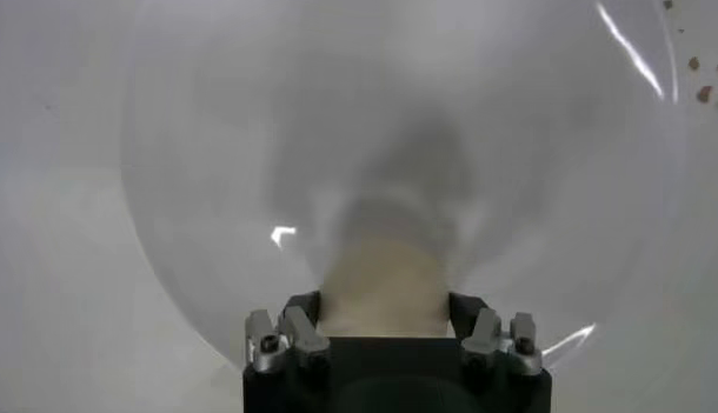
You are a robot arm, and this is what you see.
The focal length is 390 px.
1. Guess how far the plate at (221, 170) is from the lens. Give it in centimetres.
Around 23.7 centimetres.
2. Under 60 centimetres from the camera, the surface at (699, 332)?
yes
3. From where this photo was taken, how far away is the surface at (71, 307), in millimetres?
Depth: 253 millimetres.
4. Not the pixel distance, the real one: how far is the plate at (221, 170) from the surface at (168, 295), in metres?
They're about 0.088 metres apart.
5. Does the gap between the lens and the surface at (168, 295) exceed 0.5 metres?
no
